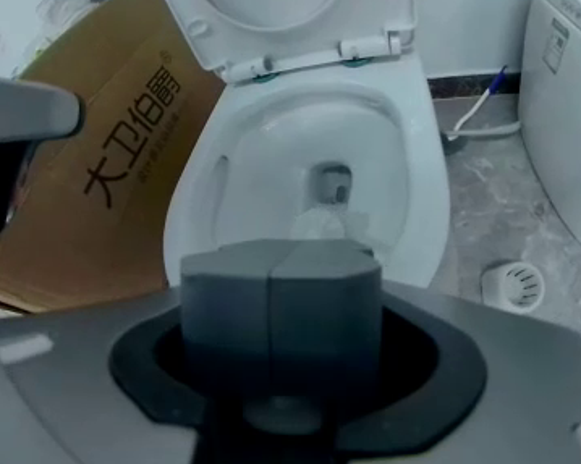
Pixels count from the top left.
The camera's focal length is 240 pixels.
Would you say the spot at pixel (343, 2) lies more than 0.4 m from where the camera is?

no

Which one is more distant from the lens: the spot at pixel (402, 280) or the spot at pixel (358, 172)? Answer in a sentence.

The spot at pixel (358, 172), it's more distant.

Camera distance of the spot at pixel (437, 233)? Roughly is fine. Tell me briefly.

0.20 m.

